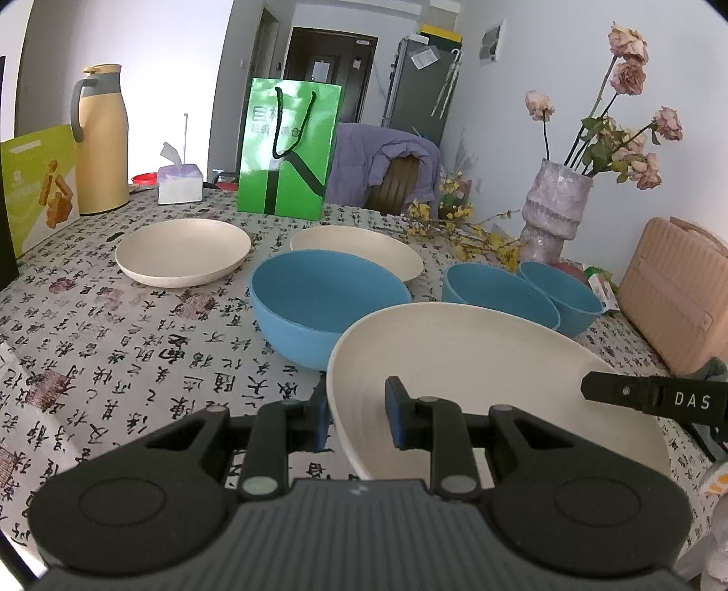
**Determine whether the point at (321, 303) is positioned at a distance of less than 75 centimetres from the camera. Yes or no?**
yes

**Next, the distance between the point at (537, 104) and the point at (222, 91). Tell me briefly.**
Roughly 281.9 centimetres in a straight line.

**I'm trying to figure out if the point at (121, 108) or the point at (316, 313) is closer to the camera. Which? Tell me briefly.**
That's the point at (316, 313).

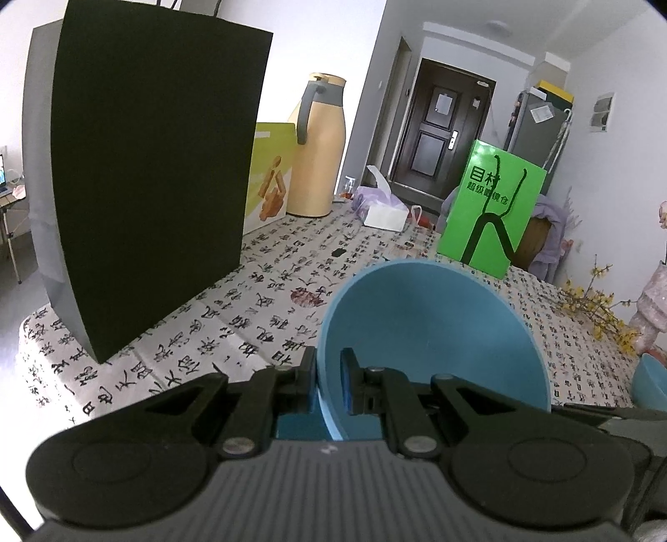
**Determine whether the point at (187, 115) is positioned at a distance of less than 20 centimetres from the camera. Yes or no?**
no

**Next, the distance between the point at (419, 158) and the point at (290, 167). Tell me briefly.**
Roughly 459.4 centimetres in a straight line.

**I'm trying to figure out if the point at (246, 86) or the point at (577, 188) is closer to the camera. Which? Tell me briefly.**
That's the point at (246, 86).

